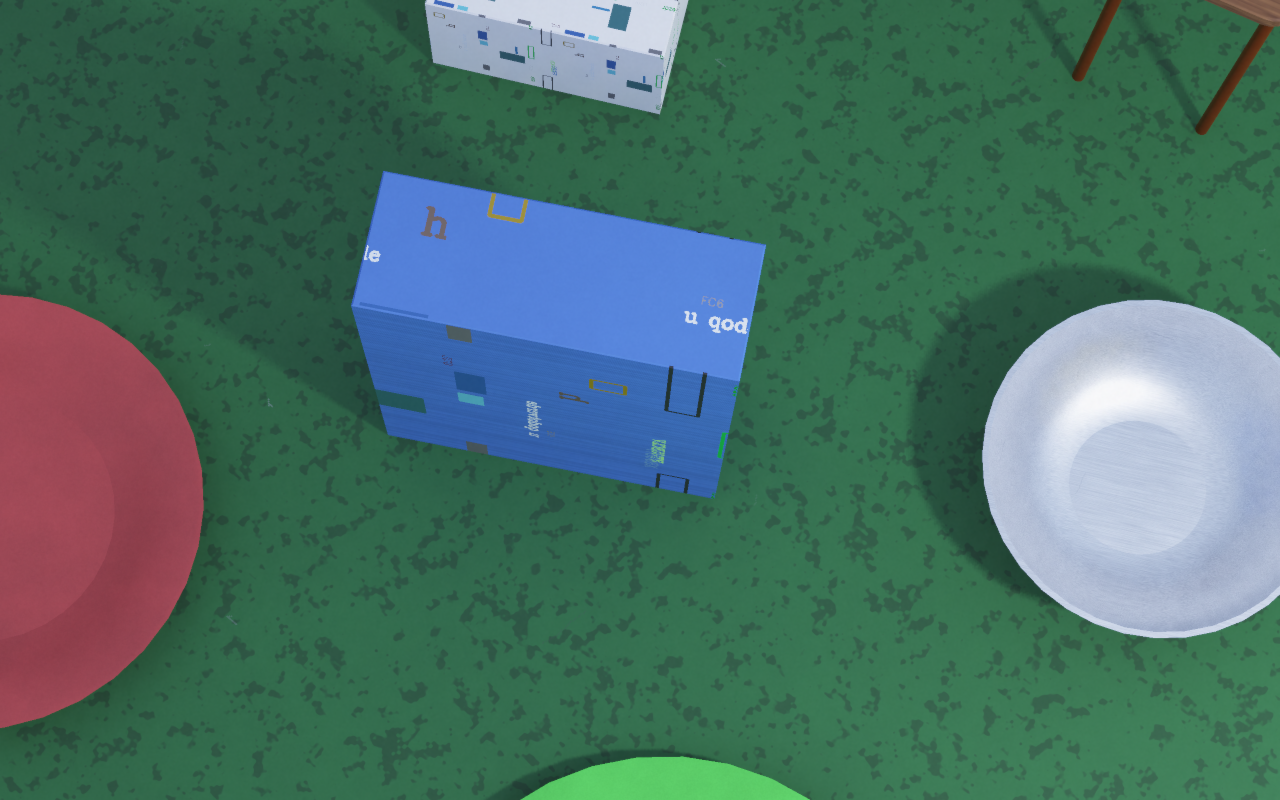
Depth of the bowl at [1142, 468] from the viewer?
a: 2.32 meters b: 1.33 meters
b: 1.33 meters
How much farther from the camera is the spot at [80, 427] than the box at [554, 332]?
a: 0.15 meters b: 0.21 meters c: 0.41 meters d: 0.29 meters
b: 0.21 meters
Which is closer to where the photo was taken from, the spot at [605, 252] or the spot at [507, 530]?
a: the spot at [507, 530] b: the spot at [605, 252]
b: the spot at [605, 252]
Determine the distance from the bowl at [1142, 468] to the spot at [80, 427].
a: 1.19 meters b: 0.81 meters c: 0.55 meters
c: 0.55 meters
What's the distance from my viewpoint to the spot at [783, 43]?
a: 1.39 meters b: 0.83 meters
a: 1.39 meters
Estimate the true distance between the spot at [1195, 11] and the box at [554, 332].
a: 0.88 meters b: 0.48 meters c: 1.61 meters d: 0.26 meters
b: 0.48 meters
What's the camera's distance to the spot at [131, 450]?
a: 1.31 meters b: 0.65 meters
a: 1.31 meters
